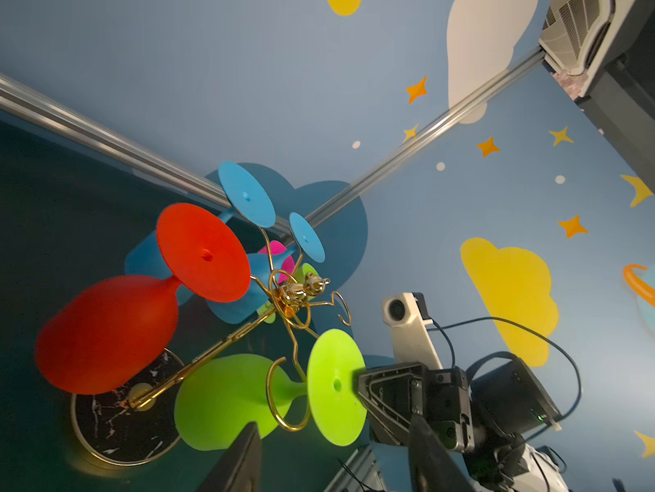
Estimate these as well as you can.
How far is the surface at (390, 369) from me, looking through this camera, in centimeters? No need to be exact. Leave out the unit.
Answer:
23
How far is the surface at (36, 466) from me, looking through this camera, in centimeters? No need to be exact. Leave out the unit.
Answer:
28
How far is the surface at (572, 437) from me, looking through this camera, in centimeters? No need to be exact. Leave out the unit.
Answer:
62
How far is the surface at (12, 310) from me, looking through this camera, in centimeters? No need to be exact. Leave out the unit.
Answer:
34
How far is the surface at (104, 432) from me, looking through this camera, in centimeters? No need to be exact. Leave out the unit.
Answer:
32
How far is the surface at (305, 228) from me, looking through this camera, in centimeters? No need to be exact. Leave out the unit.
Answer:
40
